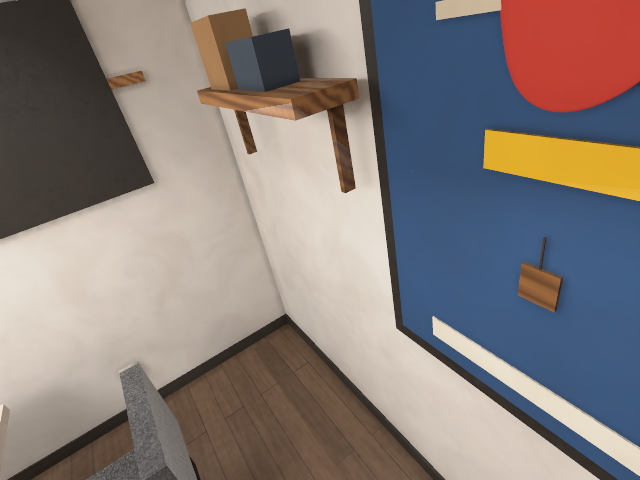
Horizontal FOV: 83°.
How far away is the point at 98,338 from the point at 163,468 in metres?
1.334

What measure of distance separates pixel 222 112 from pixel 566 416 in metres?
2.047

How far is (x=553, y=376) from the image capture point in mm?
852

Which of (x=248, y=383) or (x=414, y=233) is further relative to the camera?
(x=248, y=383)

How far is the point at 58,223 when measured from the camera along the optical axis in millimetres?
1857

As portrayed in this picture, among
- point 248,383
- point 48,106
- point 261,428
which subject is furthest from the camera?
point 248,383

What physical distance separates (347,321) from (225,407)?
115.6 cm

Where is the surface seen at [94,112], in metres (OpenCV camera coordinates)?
(-1.107, -0.626, 1.766)

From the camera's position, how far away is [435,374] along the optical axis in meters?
1.368

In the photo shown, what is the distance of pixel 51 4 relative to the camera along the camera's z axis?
1.553 m

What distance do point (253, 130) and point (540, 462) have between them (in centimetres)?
173.8

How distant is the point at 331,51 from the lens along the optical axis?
1055mm

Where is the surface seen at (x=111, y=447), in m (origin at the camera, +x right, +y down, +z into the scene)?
(-1.337, 1.331, 2.308)

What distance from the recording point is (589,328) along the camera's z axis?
72.1 centimetres

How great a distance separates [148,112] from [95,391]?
5.742ft

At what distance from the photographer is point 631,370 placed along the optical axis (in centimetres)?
68.6

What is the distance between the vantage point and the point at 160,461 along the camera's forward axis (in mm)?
1159

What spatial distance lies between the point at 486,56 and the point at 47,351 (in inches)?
98.48

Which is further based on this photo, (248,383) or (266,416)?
(248,383)

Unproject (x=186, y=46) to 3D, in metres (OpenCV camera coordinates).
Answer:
(-0.705, -1.022, 1.901)

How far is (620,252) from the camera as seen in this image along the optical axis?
0.612 metres

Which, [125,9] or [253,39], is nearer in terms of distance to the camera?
[253,39]

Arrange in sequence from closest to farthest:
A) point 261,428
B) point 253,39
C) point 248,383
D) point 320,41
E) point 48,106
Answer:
point 253,39, point 320,41, point 48,106, point 261,428, point 248,383
